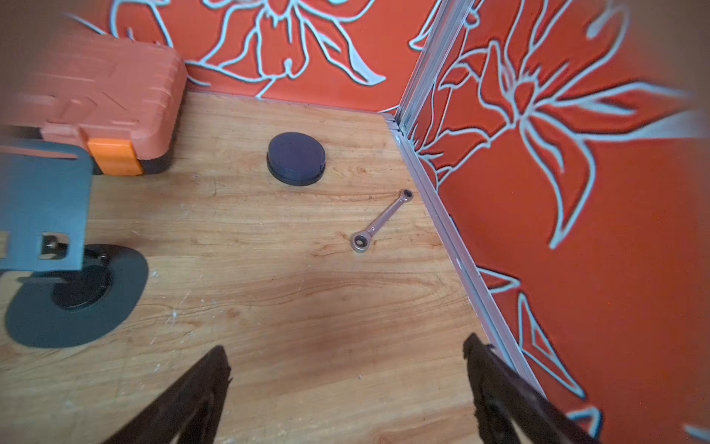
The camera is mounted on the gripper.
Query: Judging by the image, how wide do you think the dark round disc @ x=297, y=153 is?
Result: about 8 centimeters
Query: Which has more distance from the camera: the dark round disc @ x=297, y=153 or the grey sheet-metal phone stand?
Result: the dark round disc
